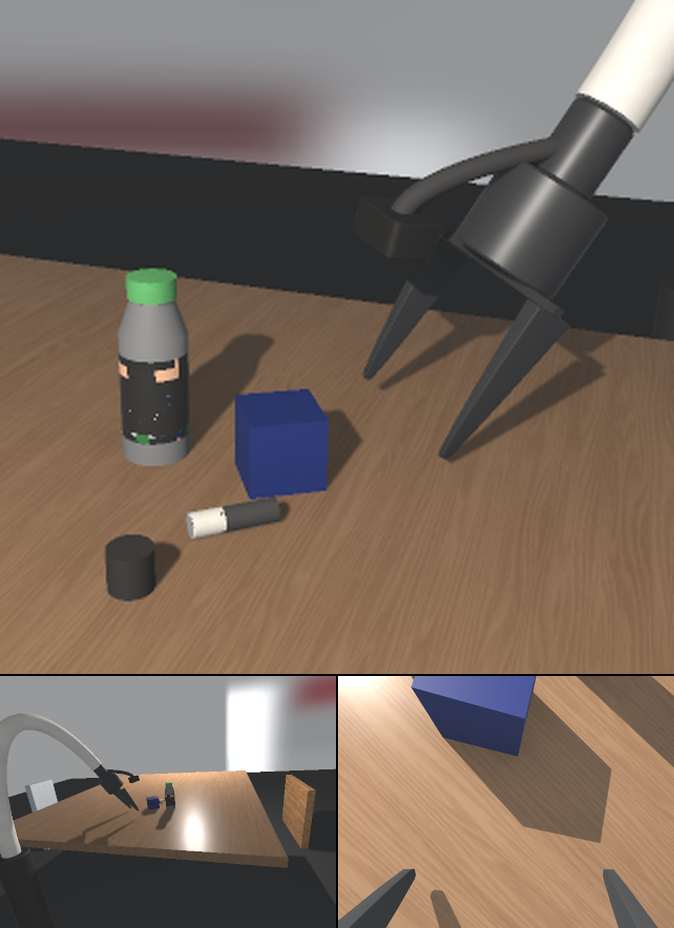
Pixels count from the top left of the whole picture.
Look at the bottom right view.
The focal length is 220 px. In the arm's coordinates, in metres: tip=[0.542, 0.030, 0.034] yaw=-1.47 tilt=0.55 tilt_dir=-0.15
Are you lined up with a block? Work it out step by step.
Block: pixel (478, 708)
Spot straight below the gripper: (508, 867)
Gap right in the picture ≈ -0.016 m
Gap up in the picture ≈ 0.072 m
Picture right, in the arm's axes = (cos(yaw), sin(yaw)) = (cos(-1.47), sin(-1.47)) = (0.101, -0.995)
Picture up, in the arm's axes = (-sin(yaw), cos(yaw)) = (0.995, 0.101)
Move = gap right * picture right + gap up * picture up = -0.016 * (0.101, -0.995) + 0.072 * (0.995, 0.101) = (0.070, 0.023) m
New position = tip + move = (0.542, 0.030) + (0.070, 0.023) = (0.612, 0.053) m
Distance to move = sqrt(0.070^2 + 0.023^2) = 0.074 m
Lined up (within 0.02 m)? 0.074 >= 0.02, so no
